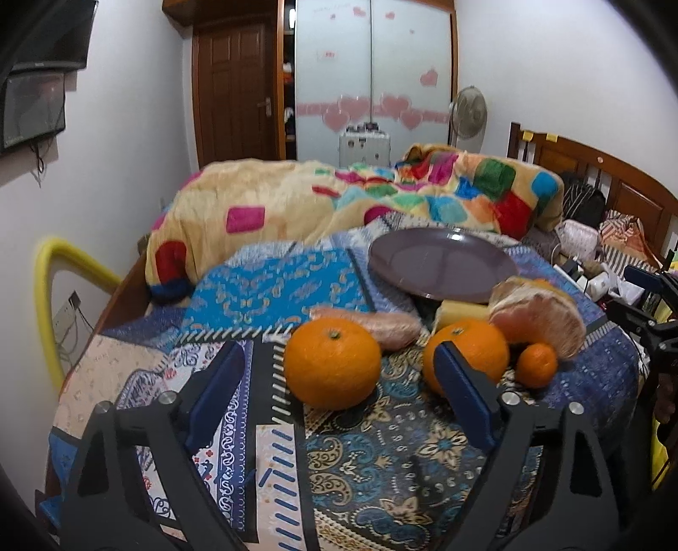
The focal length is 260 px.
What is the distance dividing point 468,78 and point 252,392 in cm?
252.0

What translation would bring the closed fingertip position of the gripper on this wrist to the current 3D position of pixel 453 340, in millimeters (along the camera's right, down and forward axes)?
(75, 9, 27)

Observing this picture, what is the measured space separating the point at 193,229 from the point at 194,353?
457mm

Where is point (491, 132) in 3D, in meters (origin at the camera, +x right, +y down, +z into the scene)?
(1.162, -1.078, 1.532)

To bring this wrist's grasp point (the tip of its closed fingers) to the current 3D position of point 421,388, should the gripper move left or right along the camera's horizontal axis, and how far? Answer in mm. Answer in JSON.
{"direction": "right", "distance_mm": 61}

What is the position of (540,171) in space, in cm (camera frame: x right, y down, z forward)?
(60.6, -30.8, 56.9)

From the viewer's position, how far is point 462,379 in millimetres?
78

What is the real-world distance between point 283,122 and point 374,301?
1.960 metres

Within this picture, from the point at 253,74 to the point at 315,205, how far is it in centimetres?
232.2

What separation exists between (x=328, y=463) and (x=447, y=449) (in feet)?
0.250

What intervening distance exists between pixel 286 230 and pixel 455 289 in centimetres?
37.6

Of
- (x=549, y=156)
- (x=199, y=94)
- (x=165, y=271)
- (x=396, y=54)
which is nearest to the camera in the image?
(x=165, y=271)

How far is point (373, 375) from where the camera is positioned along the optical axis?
0.152 m

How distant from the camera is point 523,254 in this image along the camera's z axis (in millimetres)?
348

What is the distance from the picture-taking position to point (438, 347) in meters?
0.101

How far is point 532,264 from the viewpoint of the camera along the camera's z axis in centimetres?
32.5

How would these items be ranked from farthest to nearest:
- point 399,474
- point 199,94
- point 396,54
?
point 199,94 → point 396,54 → point 399,474

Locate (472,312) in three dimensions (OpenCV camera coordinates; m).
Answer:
(0.113, 0.033, 0.201)

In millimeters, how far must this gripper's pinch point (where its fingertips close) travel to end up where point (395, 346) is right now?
91

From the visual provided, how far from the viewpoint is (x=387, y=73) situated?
1645 mm

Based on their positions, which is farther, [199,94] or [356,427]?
[199,94]

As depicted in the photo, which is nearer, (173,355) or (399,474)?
(399,474)

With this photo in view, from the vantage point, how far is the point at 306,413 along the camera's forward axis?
0.528 ft

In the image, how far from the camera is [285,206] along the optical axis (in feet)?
1.903

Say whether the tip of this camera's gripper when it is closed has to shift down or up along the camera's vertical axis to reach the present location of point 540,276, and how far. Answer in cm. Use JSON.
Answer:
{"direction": "up", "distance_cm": 2.9}

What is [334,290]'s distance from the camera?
286 mm

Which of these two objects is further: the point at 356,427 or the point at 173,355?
the point at 173,355
